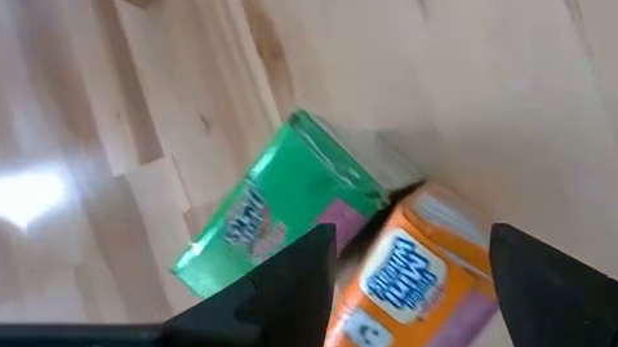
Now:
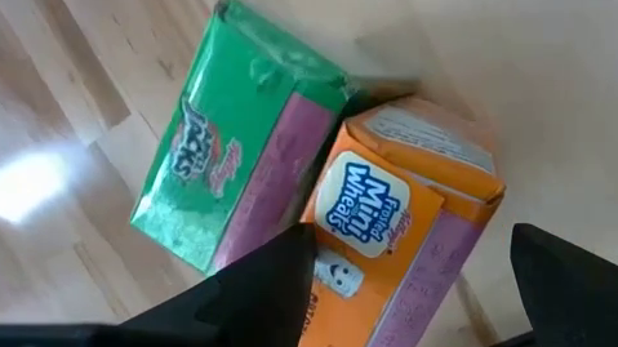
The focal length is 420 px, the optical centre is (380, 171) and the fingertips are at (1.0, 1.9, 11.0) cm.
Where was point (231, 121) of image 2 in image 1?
[282, 208]
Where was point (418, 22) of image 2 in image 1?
[434, 125]
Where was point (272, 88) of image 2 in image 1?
[322, 191]
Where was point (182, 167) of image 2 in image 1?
[233, 234]
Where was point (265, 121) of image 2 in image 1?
[310, 214]
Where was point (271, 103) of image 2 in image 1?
[318, 202]
